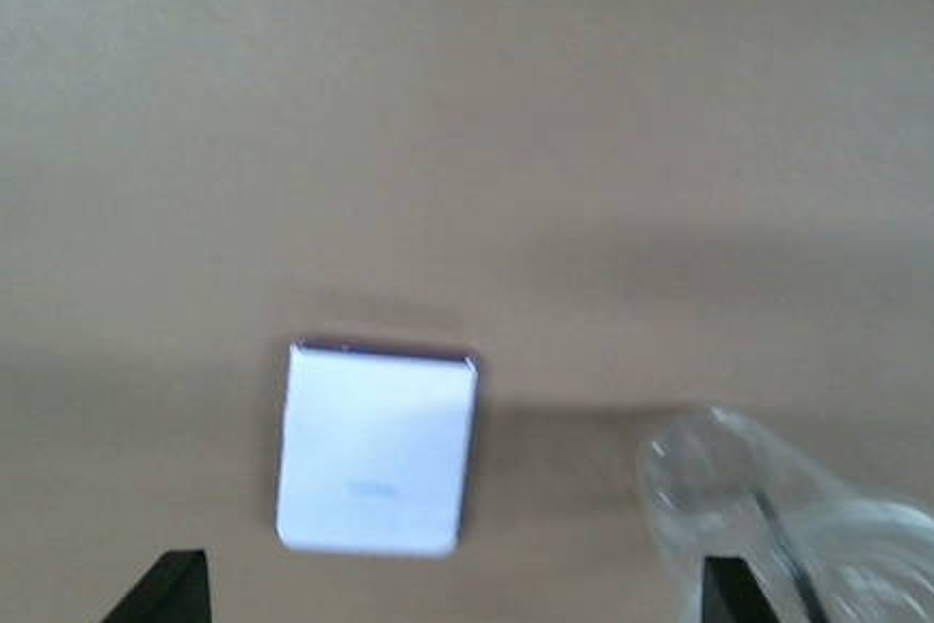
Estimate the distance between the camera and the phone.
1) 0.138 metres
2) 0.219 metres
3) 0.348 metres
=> 3
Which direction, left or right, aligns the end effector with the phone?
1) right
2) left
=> 2
